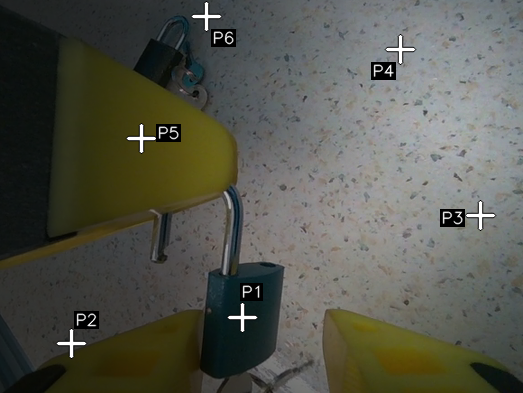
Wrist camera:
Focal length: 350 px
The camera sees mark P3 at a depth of 136 mm.
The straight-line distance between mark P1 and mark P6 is 216 mm.
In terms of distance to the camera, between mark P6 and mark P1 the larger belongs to mark P6.
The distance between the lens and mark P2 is 228 mm.
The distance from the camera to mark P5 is 67 mm.
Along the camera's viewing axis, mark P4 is 166 mm out.
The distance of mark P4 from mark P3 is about 84 mm.
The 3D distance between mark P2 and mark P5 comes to 217 mm.
